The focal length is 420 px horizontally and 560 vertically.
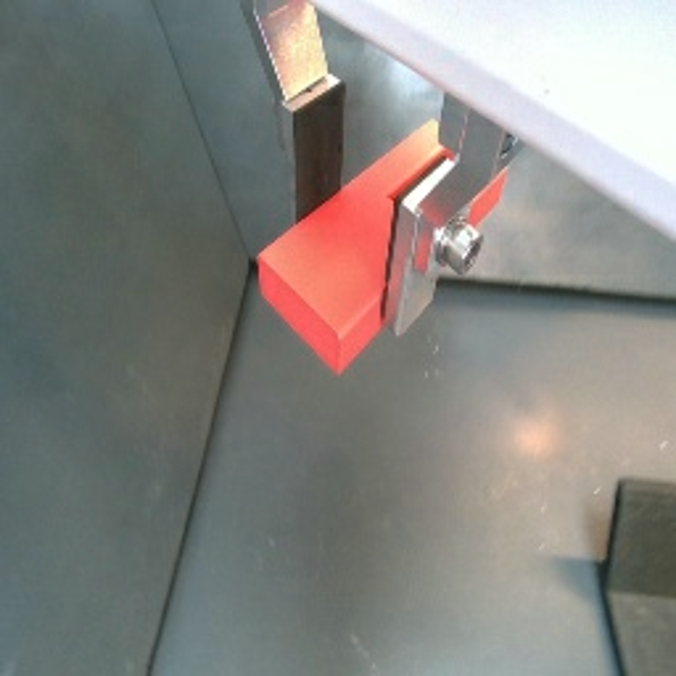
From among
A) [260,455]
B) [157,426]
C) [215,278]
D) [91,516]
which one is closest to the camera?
[91,516]

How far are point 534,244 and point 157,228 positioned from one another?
0.243 meters

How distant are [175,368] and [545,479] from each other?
0.681 ft

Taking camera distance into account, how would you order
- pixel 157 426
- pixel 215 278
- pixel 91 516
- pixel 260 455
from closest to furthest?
pixel 91 516, pixel 157 426, pixel 260 455, pixel 215 278

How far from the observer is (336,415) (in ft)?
0.803

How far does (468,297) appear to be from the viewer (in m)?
0.291

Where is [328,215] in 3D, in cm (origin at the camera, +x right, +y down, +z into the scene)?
(0.0, -3.6, 15.9)

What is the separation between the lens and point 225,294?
26.8 cm

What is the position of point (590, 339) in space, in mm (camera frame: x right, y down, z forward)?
(173, -1, 273)

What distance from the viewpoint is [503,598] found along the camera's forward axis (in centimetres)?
19.7

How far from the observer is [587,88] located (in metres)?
0.060

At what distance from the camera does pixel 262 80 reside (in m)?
0.283

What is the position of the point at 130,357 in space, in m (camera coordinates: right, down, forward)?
(-0.099, 0.006, 0.205)

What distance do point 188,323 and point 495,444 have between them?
0.603 ft

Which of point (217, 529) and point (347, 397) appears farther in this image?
point (347, 397)

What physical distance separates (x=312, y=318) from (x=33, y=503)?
124 millimetres

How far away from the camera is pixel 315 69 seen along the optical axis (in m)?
0.140

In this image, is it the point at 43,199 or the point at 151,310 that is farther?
the point at 151,310

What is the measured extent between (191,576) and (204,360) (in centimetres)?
8.8

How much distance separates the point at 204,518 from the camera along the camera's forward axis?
0.706ft

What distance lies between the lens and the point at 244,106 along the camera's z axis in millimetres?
285

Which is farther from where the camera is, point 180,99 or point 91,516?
point 180,99
